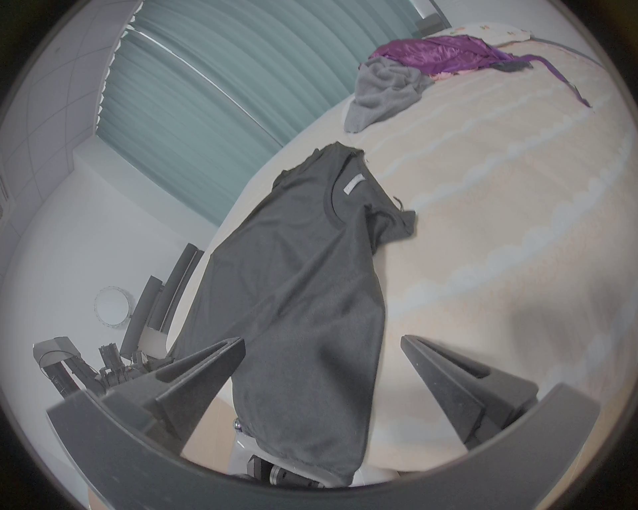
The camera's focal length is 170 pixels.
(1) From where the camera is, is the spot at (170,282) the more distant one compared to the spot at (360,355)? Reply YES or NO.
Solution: YES.
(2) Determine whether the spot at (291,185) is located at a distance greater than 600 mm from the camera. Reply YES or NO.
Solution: NO.
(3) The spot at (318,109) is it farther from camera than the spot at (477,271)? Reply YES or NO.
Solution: YES.
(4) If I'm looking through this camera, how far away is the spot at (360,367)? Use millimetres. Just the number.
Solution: 93
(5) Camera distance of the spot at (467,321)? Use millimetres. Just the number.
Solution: 73
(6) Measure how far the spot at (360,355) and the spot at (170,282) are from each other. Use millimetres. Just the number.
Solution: 2461
